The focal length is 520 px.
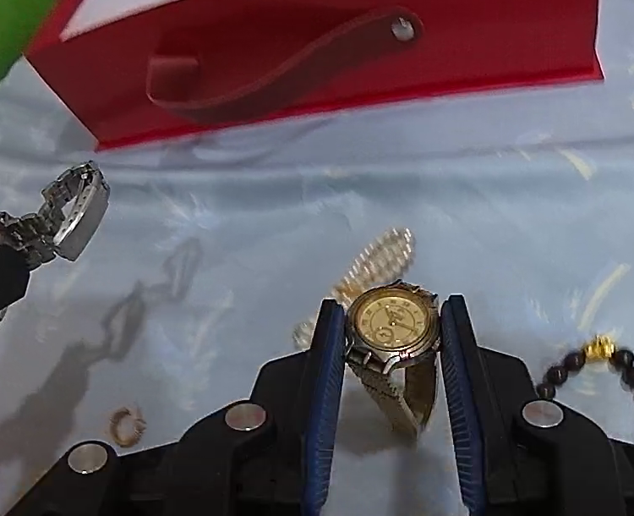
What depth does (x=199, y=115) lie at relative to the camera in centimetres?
25.0

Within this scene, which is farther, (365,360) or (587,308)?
(587,308)

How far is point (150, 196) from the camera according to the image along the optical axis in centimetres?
27.9

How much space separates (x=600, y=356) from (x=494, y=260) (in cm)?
5.7

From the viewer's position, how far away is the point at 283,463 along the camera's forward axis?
0.245ft

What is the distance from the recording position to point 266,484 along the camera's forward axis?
0.071 meters

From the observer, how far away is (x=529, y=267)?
7.49 inches

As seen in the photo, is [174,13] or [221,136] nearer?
[174,13]

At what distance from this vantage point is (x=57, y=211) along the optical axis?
0.532ft

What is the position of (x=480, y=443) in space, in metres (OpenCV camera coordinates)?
(0.024, 0.029, 0.074)

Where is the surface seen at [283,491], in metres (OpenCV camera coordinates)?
(-0.006, 0.033, 0.069)

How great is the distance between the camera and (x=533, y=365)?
17.1 centimetres

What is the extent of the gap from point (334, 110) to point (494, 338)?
15.7cm

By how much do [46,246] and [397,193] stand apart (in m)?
0.144

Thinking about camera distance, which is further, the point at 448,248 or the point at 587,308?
the point at 448,248

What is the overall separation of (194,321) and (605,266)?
0.174 meters

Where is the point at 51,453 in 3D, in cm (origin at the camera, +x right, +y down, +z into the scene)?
(-13.0, 9.7, 21.8)

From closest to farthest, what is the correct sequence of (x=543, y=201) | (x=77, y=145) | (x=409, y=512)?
(x=409, y=512)
(x=543, y=201)
(x=77, y=145)

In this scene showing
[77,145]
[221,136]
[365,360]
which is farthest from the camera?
[77,145]

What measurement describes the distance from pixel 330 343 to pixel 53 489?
0.193ft

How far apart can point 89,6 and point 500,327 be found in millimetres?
335

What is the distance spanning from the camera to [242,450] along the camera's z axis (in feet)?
0.246

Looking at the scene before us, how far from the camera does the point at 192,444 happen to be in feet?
0.243
